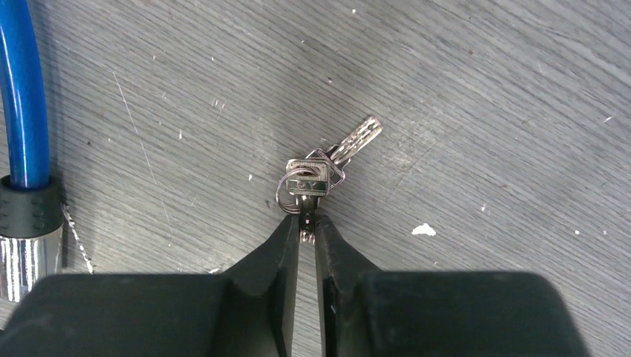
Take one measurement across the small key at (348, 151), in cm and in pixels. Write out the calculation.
Actual span ≈ 2.7 cm
Edge pixels: (328, 166), (382, 129)
Span in pixels = √((382 - 328)² + (166 - 129)²) = 65 px
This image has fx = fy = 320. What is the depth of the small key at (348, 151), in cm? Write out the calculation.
Distance = focal length · actual span / span in pixels = 320 · 2.7 / 65 = 13.3 cm
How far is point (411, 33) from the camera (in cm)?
11.6
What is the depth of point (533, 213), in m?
0.141
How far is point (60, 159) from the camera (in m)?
0.146
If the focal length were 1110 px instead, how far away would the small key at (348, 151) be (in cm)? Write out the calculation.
Distance = focal length · actual span / span in pixels = 1110 · 2.7 / 65 = 46.1 cm
